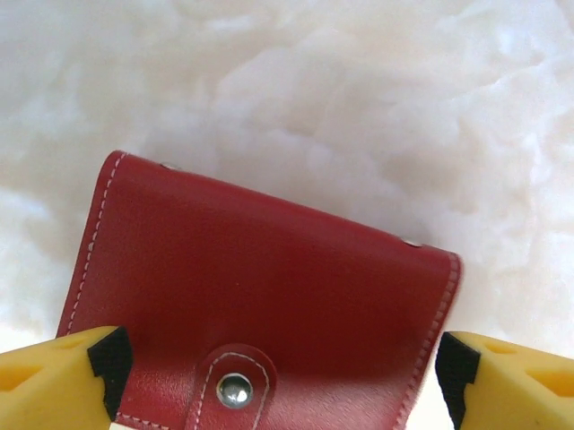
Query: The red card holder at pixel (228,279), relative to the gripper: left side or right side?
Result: left
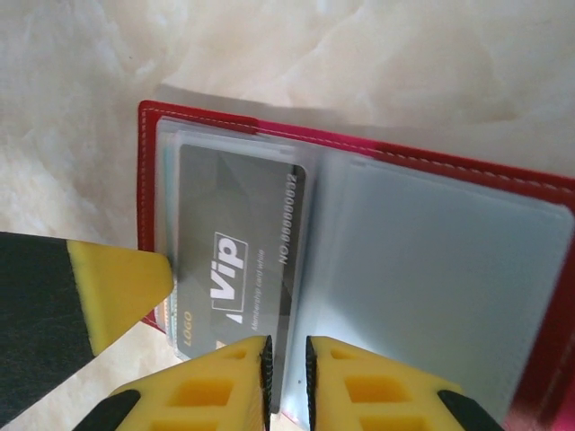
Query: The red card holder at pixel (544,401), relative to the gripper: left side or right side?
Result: right
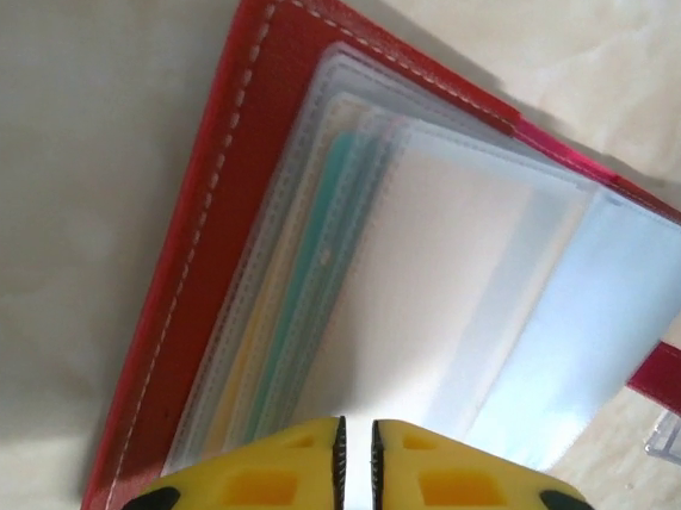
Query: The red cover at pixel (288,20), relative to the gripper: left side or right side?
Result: left
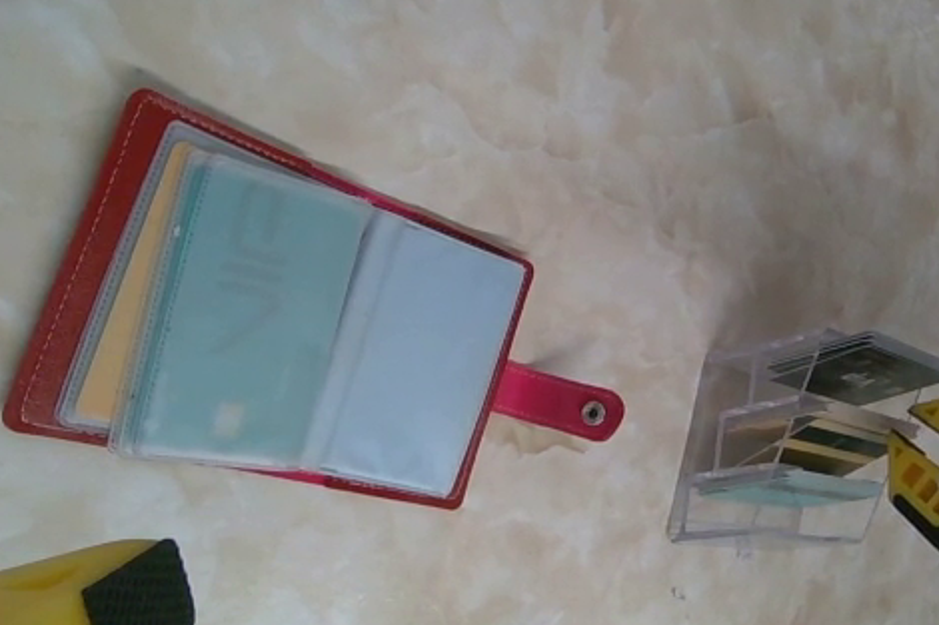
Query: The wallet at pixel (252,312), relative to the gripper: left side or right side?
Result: left
